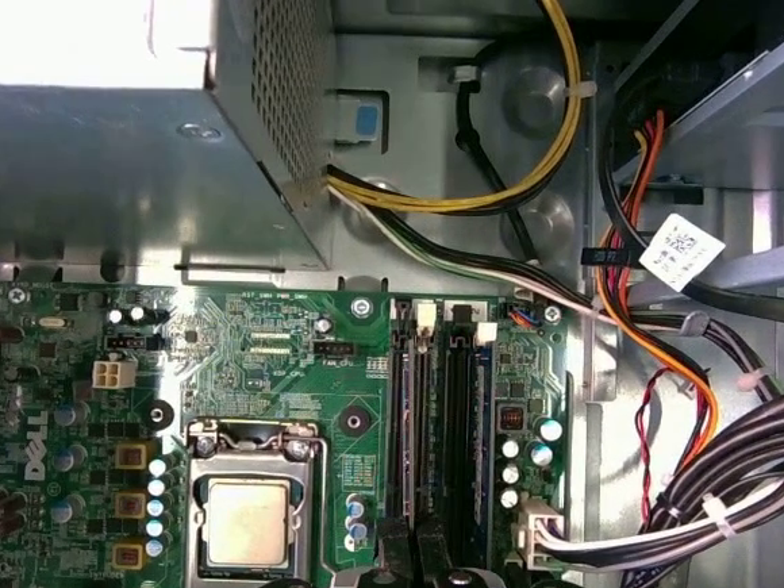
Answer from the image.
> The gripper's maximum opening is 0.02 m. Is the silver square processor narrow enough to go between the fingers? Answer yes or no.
no
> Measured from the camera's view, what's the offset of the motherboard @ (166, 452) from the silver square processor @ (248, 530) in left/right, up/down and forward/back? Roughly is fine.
0.03 m to the left, 0.03 m up and 0.01 m forward
